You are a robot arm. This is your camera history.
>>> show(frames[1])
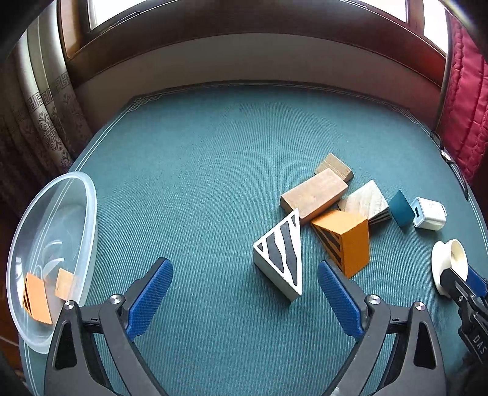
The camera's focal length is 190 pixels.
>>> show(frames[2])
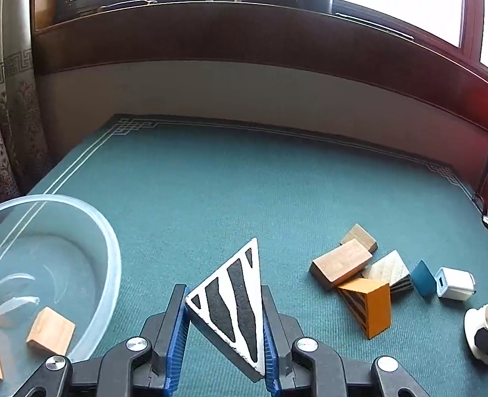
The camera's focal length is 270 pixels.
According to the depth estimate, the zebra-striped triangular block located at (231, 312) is 8.8 cm from the camera.
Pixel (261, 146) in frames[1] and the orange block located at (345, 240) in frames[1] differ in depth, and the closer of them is the orange block located at (345, 240) in frames[1].
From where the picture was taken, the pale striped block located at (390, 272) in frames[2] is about 22.0 cm away.
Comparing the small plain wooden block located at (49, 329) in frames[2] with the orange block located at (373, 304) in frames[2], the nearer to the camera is the small plain wooden block.
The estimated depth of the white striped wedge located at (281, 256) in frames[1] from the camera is 10.6 cm.
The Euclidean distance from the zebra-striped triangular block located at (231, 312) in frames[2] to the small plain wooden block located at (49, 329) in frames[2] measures 15.6 cm.
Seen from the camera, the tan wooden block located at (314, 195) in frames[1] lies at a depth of 14.8 cm.
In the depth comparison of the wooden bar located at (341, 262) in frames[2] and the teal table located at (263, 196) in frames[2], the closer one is the wooden bar.
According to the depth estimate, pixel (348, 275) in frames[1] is 11.8 cm from the camera.
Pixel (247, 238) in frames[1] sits 14.6 cm from the camera.
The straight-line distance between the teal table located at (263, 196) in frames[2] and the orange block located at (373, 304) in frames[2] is 18.2 cm.
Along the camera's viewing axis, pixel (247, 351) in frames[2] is 7.8 cm out.
